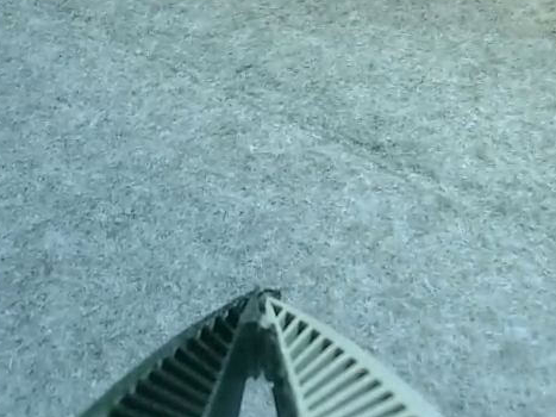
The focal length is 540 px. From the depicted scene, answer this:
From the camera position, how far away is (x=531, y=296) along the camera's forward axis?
8.09 inches

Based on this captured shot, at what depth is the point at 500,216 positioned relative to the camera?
226mm

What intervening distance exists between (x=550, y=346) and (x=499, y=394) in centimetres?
2.8

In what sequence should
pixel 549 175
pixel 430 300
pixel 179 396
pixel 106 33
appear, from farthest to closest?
1. pixel 106 33
2. pixel 549 175
3. pixel 430 300
4. pixel 179 396

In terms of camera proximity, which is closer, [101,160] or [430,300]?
[430,300]

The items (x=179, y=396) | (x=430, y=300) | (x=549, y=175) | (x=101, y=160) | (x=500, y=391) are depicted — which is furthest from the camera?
(x=101, y=160)

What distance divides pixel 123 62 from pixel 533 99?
217mm

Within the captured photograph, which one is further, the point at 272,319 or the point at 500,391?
the point at 500,391

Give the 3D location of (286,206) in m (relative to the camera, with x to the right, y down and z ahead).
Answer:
(0.004, -0.001, 0.241)

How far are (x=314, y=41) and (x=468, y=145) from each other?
0.105 meters

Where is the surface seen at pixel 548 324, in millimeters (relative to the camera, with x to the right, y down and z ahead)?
(101, 43, 199)

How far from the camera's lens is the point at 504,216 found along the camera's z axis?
0.741ft

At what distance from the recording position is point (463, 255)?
8.58 inches

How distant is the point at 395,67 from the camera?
0.280 meters

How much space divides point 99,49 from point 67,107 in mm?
45

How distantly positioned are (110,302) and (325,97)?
0.143m

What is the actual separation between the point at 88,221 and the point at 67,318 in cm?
4.7

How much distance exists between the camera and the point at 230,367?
110 mm

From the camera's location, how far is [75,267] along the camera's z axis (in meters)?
0.235

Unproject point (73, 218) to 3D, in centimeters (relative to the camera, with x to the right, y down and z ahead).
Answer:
(-9.4, 0.5, 25.0)

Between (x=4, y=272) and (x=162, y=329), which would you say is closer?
(x=162, y=329)

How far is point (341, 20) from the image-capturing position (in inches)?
11.99

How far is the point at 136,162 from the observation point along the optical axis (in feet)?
0.868
